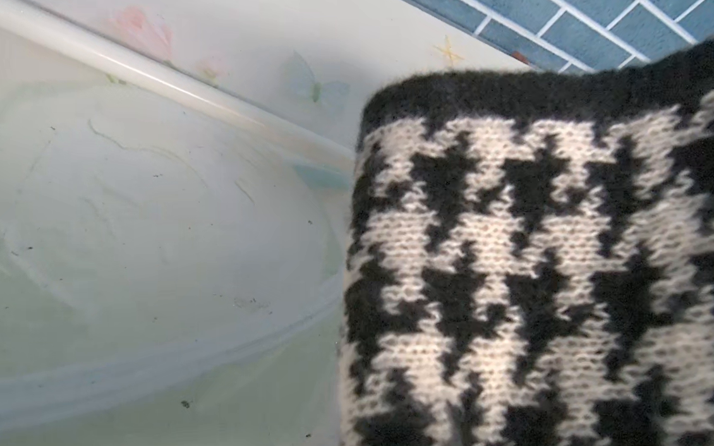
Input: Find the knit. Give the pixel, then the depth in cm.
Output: (688, 335), 8 cm
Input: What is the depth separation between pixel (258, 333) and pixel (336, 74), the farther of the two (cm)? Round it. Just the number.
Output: 9
